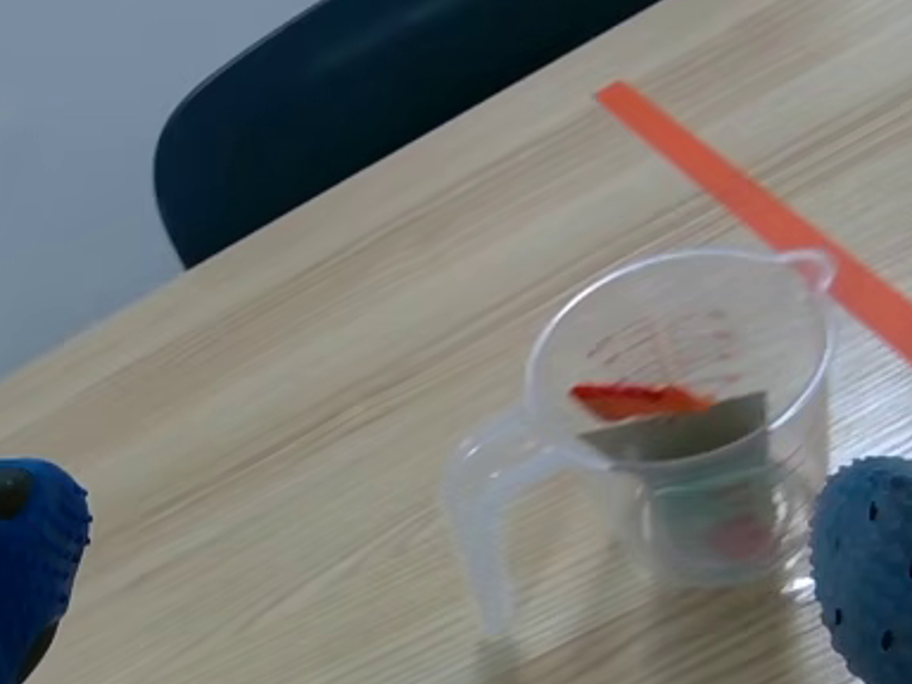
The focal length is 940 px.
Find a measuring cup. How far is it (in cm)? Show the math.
Position in the image: (718, 324)
Endpoints: (615, 272), (680, 581)
Size in the image = sqrt((680 - 615)^2 + (581 - 272)^2) = 316 px
Real size: about 10.8 cm
Depth = focal length * real size / size in the image = 940 * 10.8 / 316 = 32.1 cm
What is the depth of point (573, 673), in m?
0.327
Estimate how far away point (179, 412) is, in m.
0.534
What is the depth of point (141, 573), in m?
0.459
